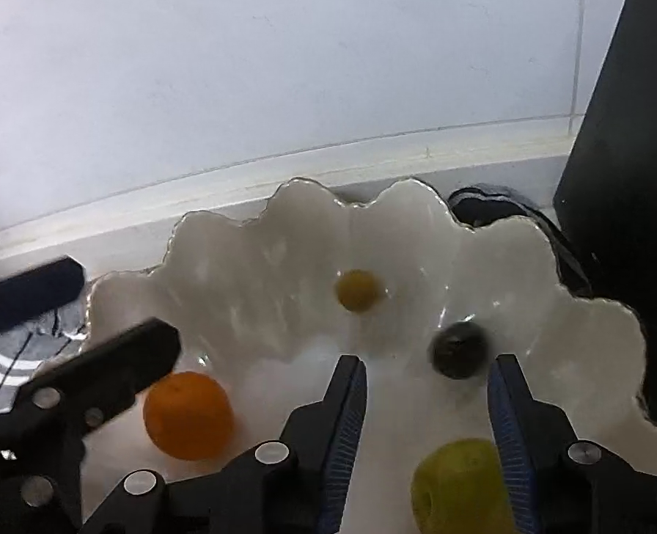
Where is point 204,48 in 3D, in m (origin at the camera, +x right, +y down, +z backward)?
(-0.076, -0.120, -0.229)

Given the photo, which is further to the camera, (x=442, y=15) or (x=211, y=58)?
(x=211, y=58)

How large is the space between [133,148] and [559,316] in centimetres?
27.5

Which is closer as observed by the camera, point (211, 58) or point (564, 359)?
point (564, 359)

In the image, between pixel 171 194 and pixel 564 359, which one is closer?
pixel 564 359

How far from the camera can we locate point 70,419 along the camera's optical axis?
0.297 ft

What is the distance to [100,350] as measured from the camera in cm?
10.8

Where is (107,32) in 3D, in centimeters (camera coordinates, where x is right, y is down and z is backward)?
(-13.8, -13.1, -21.8)

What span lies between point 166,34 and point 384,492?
0.855 feet

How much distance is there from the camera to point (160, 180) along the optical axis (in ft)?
0.99

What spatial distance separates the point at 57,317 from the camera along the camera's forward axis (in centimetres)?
32.3

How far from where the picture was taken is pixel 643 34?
0.11 metres

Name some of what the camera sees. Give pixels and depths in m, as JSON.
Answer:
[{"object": "white scalloped dish", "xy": [245, 254], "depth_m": 0.245}, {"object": "dark grape", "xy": [457, 350], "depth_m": 0.198}, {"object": "green apple", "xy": [461, 496], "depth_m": 0.139}, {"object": "yellow-green grape", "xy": [358, 292], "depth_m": 0.237}]

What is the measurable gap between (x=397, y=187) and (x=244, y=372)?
5.08 inches

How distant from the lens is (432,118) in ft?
0.85

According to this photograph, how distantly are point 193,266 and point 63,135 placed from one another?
14.8 cm

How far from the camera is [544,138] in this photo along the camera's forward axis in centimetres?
25.5

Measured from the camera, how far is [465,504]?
0.14m
